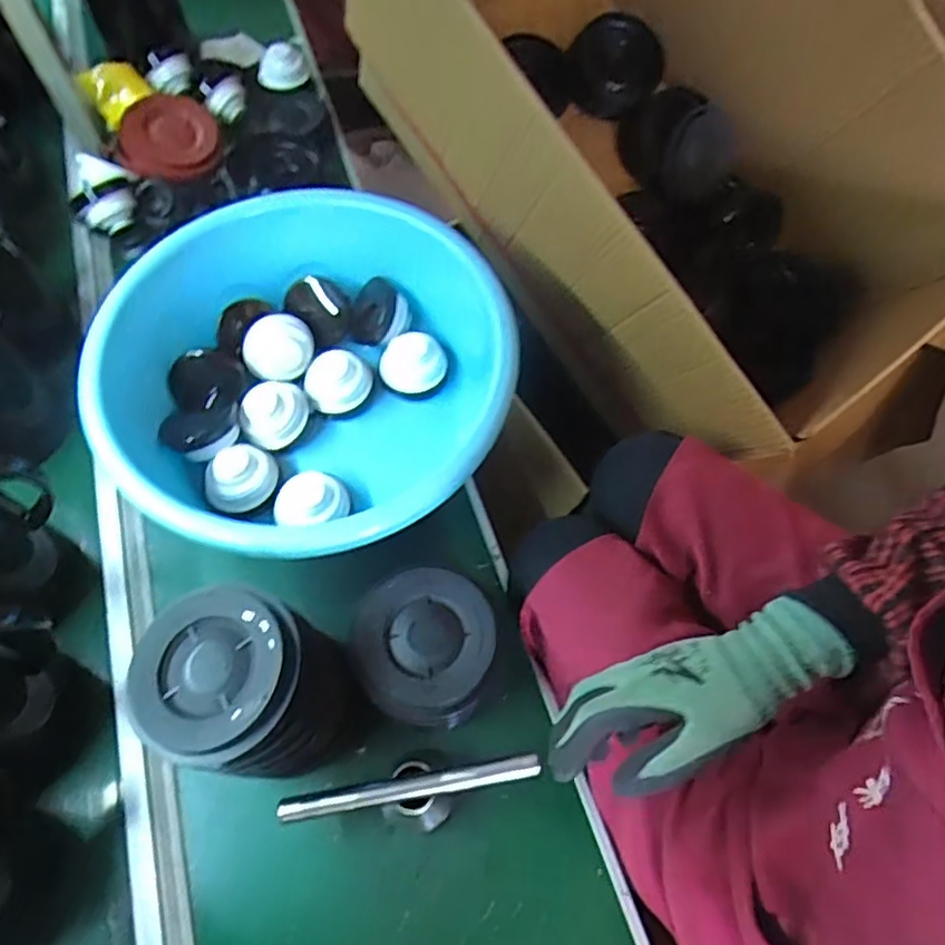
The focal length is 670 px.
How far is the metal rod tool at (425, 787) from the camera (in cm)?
51.7
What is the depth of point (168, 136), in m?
0.75
